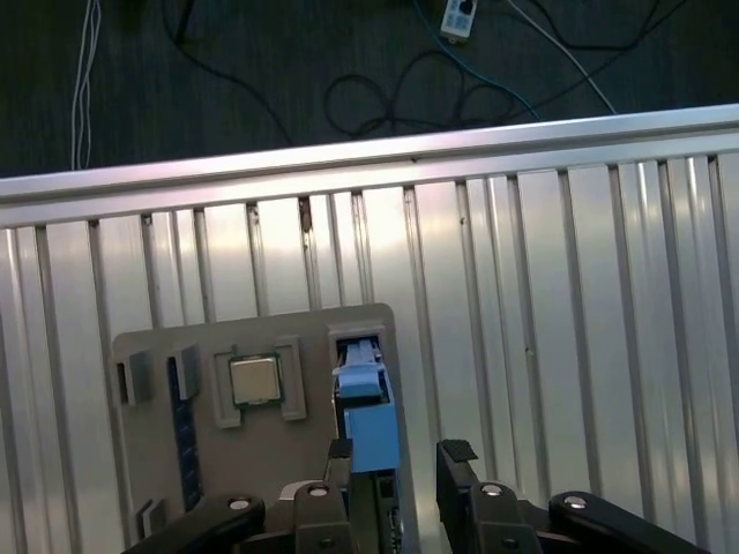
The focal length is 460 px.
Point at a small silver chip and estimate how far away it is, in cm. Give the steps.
Position in the image: (255, 375)
Edges: (253, 357), (257, 403)
Size in the image = √((257 − 253)² + (403 − 357)²) = 46 px
Actual size ≈ 3.3 cm
Distance = focal length × actual size / size in the image = 460 × 3.3 / 46 = 33.0 cm
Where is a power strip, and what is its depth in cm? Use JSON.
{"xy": [463, 17], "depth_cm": 118.0}
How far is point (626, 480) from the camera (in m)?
0.351
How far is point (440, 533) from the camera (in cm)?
34.8
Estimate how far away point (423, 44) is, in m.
1.192
